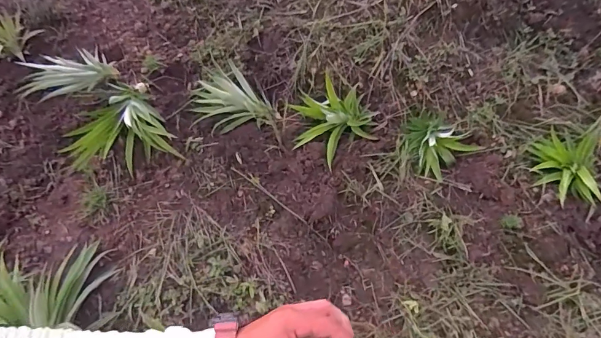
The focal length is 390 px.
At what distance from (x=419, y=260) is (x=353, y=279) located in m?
0.238

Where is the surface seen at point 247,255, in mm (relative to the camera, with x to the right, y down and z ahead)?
(-182, 301, 1352)

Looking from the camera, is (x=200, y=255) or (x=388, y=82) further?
(x=388, y=82)

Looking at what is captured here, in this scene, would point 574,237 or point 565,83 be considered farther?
point 565,83

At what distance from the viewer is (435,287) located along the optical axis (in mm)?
1325

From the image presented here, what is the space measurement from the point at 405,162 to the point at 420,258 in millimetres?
345

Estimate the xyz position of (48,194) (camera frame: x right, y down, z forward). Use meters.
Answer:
(-0.966, 0.098, 1.499)

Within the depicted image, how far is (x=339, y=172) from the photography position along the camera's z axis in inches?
57.91

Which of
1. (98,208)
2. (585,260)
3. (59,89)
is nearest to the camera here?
(585,260)

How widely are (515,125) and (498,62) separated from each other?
11.84 inches

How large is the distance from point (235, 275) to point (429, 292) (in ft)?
2.171

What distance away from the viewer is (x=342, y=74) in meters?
1.612

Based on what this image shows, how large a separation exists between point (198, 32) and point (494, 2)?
1.328 meters

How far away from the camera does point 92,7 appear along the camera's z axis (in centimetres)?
184.1

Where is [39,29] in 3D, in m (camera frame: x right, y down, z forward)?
(-1.130, -0.604, 1.688)

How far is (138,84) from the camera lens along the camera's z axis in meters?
1.600

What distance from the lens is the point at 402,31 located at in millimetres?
1643

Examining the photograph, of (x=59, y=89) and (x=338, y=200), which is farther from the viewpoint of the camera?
(x=59, y=89)

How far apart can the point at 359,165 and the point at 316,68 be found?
461 millimetres

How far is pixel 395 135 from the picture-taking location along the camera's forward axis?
1490 millimetres

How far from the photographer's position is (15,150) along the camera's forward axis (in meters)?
1.549

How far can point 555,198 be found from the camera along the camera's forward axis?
1360 millimetres

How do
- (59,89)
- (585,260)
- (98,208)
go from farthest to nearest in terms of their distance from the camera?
(59,89)
(98,208)
(585,260)
